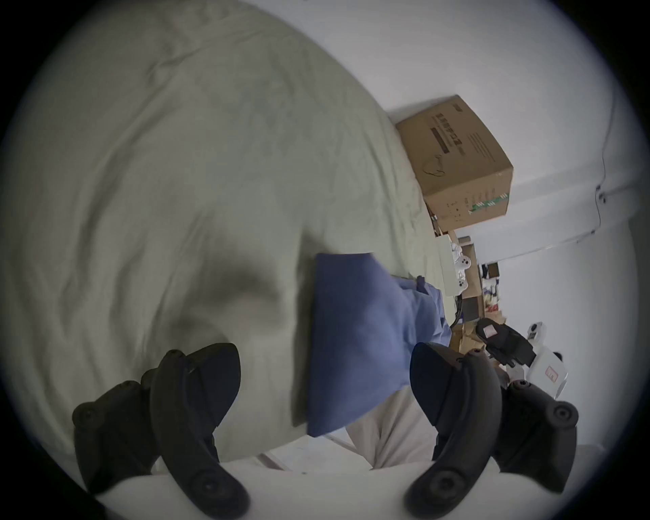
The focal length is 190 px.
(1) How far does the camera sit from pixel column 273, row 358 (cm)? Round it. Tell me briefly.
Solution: Somewhere near 12 cm.
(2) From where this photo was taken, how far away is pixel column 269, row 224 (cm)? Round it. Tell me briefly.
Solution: 14 cm, roughly.
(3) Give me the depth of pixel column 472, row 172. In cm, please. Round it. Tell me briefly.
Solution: Roughly 65 cm from the viewpoint.
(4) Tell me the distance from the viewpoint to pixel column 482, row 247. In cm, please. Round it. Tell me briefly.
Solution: Approximately 230 cm.
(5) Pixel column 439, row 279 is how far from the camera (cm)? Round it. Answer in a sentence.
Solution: The camera is 65 cm from pixel column 439, row 279.
